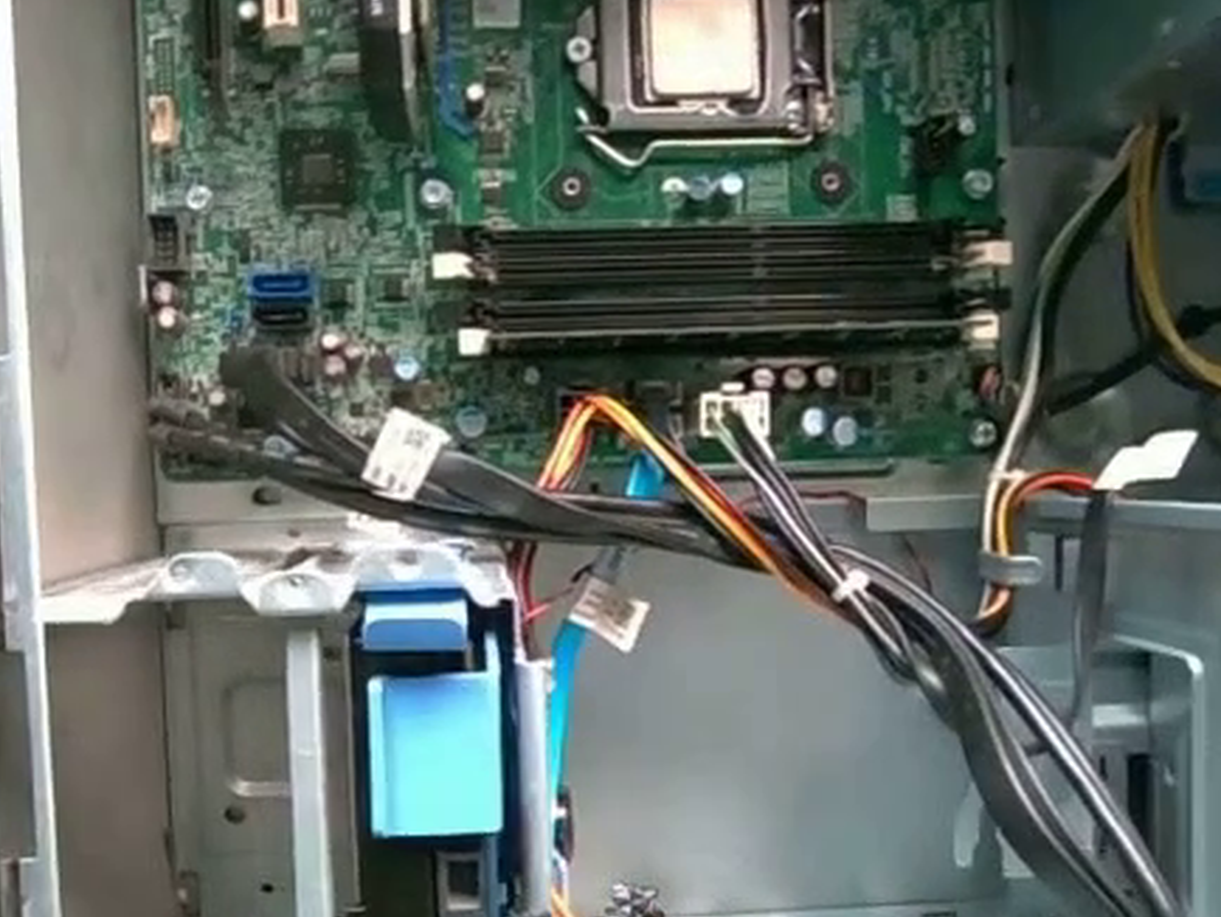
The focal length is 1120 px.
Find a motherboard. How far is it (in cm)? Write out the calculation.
Pixel: (535, 119)
Edge pixels: (147, 154), (997, 154)
Apparent span = 997 - 147 = 850 px
Real span ≈ 24.2 cm
Depth = focal length * real span / apparent span = 1120 * 24.2 / 850 = 31.9 cm
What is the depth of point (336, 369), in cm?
30.3
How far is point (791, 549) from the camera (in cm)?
27.1
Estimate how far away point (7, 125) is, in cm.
16.3
